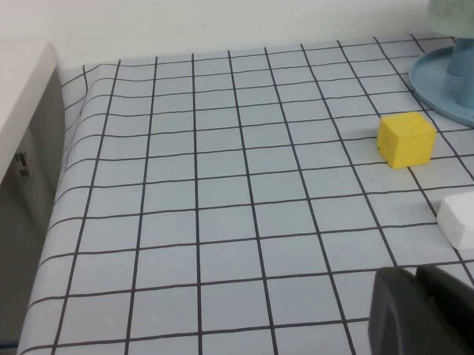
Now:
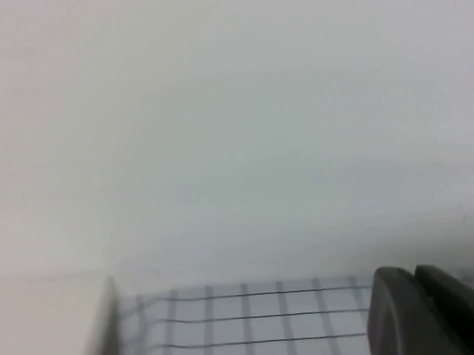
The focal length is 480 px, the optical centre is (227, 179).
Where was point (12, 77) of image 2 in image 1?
out of view
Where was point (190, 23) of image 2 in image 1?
out of view
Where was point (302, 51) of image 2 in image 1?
out of view
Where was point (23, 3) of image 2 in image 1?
out of view
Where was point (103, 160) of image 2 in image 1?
out of view
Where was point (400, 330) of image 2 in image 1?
on the gripper
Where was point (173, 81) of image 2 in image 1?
out of view
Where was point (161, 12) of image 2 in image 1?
out of view
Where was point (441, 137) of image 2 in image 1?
out of view
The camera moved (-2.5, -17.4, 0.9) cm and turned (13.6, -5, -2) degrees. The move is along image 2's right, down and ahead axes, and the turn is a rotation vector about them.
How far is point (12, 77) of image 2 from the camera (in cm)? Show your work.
Match in image 1: out of view, so can't triangulate
Depth ≈ 57.4 cm
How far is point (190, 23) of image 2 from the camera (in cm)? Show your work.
Match in image 1: out of view, so can't triangulate
Depth ≈ 54.5 cm
